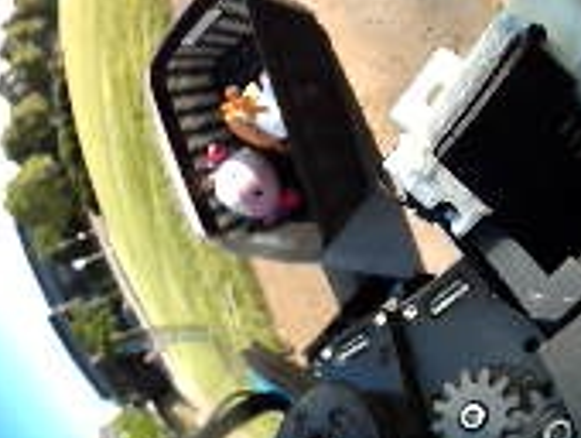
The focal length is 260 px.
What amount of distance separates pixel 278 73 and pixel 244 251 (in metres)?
0.271

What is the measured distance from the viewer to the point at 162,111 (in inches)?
16.27

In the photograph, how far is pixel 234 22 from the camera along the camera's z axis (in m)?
0.321

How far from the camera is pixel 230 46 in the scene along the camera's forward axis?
1.318ft

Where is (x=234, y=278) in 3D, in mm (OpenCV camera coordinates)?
(-470, 510, 2154)

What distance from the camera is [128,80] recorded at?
2224mm

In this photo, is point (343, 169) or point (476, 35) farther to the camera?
point (343, 169)

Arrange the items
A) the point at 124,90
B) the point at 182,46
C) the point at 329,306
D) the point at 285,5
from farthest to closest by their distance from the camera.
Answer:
the point at 124,90 → the point at 329,306 → the point at 182,46 → the point at 285,5

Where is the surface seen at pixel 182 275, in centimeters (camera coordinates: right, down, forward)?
(-141.6, 77.4, 329.2)

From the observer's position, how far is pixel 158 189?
2.622 metres

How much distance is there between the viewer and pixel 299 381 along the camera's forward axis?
0.432 m

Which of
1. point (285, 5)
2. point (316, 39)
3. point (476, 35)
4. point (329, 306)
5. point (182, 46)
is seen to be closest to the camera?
point (476, 35)

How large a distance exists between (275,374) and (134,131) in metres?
2.959

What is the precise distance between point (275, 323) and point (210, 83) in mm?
1928

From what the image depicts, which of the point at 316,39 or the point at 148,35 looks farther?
the point at 148,35

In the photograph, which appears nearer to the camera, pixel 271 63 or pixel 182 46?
pixel 271 63

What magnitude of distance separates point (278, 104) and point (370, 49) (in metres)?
0.159

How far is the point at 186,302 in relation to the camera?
148.52 inches

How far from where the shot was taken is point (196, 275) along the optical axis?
9.480 feet

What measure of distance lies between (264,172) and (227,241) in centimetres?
14.5

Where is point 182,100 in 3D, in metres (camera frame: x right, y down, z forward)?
(-0.206, -0.220, 0.436)

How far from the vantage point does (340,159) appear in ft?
1.039

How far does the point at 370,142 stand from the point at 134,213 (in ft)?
14.018
